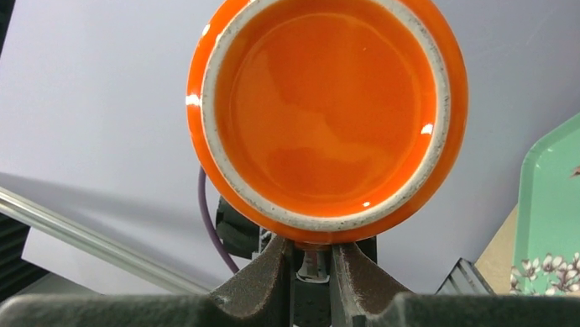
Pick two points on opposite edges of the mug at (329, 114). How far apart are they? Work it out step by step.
Actual size ~ 7.9 cm
Opposite edges: (187, 114), (466, 114)
Apparent size = 466 - 187 = 279 px
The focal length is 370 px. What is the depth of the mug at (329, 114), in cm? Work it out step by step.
Distance = focal length * actual size / apparent size = 370 * 7.9 / 279 = 10.5 cm
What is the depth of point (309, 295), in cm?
32.9
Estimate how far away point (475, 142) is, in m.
0.625
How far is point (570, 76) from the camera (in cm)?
58.4
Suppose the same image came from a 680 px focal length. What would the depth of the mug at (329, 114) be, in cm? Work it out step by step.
Distance = focal length * actual size / apparent size = 680 * 7.9 / 279 = 19.3 cm
